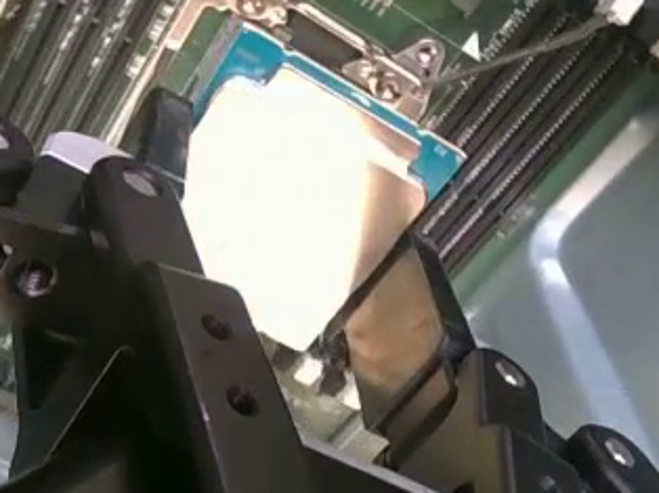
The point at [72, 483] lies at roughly 3 inches from the camera.
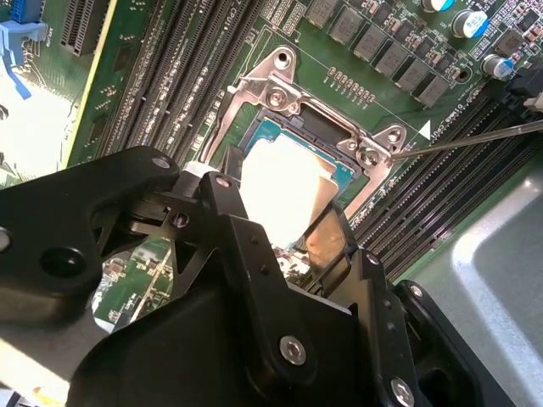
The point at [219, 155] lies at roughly 6 inches from the camera.
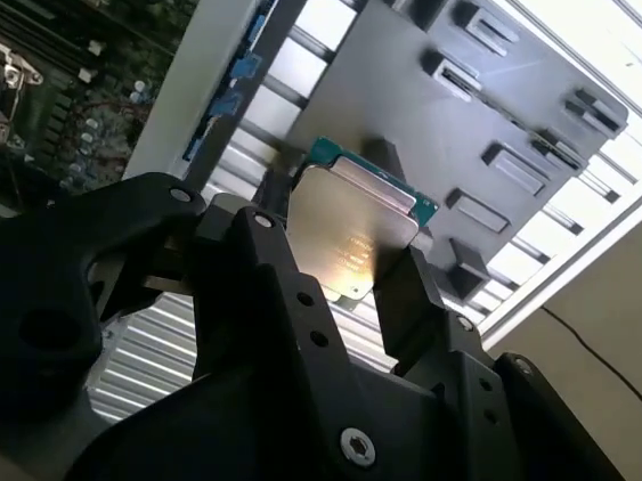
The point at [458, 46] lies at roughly 12 inches from the camera.
